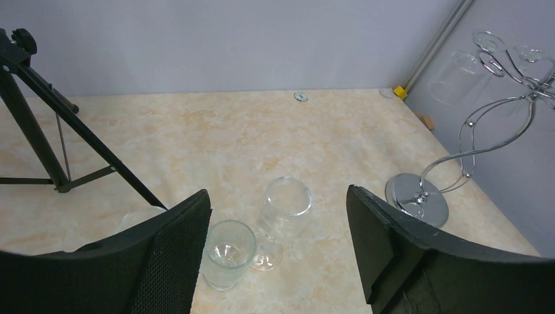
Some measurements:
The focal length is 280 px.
**Is the tripod leg at [47, 159] sitting left or right of the fingertips?
a. right
b. left**
b.

**Along the gripper's pointing direction, would the tripod leg at [47, 159] lie beyond a 40 centimeters advance?
a. Yes
b. No**
b.

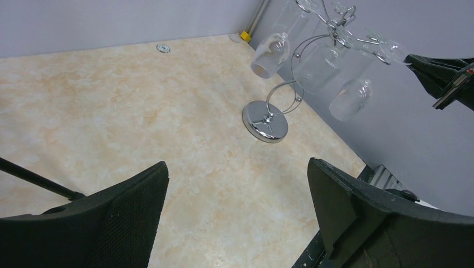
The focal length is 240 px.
**Is the thin black leg at [12, 168] sitting left or right of the fingertips?
a. right
b. left**
b.

**Along the gripper's pointing direction, would the thin black leg at [12, 168] lie beyond a 4 centimeters advance?
a. Yes
b. No**
a.

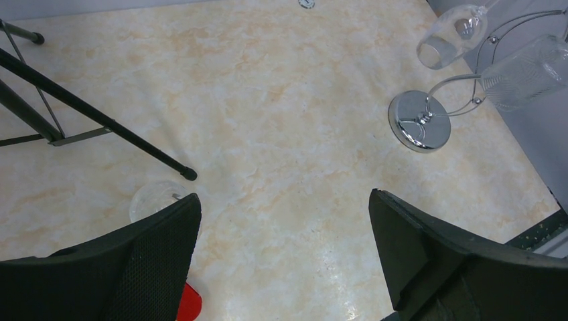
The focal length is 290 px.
**Is the thin black leg at [24, 71] sitting left or right of the fingertips?
a. right
b. left**
b.

**Along the gripper's pointing direction, would the thin black leg at [24, 71] lie beyond a 22 centimeters advance?
a. Yes
b. No**
b.

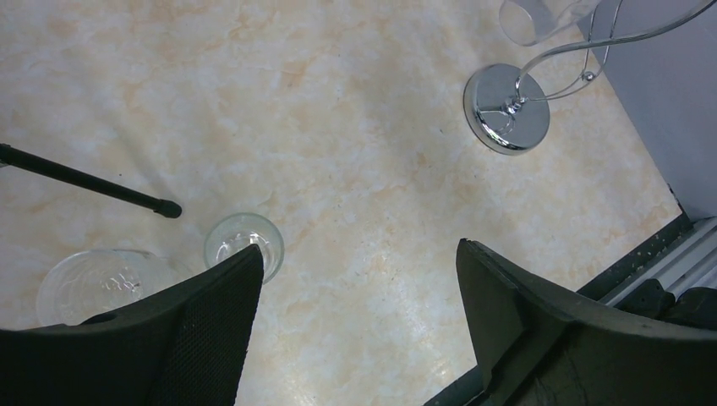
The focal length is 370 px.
**Is the thin black leg sitting left or right of the fingertips?
a. left
b. right**
a.

**Along the gripper's pointing direction, would the thin black leg lie beyond a 8.6 centimeters advance?
a. Yes
b. No**
a.

